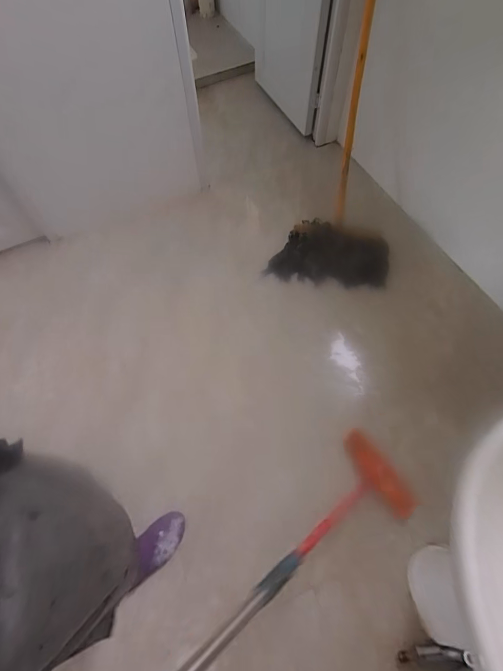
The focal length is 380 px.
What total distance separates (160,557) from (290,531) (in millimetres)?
364

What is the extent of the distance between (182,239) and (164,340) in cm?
43.9

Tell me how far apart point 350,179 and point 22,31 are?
1.261 metres

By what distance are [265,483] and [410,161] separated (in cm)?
141.4

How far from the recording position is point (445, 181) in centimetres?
160.3

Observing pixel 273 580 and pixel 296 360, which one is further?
pixel 296 360

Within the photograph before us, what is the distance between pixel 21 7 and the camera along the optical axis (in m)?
0.778

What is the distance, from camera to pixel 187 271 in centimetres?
152.6

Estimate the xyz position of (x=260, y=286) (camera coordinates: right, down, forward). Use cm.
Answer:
(3.1, -21.4, 150.7)

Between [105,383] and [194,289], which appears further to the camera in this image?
[194,289]

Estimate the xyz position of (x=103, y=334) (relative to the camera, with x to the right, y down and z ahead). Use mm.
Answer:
(-565, -18, 1413)

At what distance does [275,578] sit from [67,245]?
1379 millimetres

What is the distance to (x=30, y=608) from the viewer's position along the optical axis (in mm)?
526

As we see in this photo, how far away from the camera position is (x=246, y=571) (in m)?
1.138

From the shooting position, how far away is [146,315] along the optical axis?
1.459m

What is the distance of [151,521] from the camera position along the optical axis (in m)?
1.206

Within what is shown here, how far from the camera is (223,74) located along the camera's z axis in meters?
2.081

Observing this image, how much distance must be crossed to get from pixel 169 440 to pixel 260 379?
1.221 feet

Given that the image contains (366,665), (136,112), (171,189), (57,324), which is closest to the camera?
(366,665)

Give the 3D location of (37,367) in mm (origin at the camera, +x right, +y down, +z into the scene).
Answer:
(-764, 99, 1325)

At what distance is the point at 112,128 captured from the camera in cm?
123.8

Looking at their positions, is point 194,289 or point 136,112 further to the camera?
point 194,289

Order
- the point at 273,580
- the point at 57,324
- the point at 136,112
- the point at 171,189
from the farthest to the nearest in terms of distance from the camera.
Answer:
the point at 171,189
the point at 57,324
the point at 136,112
the point at 273,580
